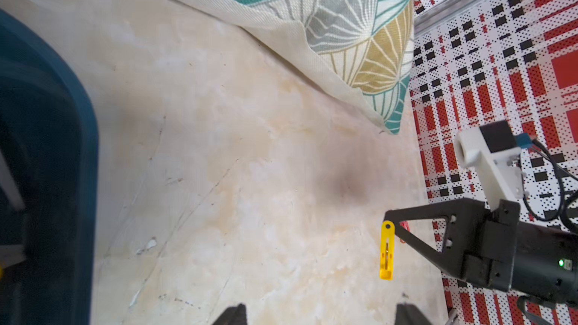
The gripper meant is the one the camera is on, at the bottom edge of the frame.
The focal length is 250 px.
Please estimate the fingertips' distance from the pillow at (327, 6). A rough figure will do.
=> About 7 inches
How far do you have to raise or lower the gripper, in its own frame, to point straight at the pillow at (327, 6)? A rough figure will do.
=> 4 inches up
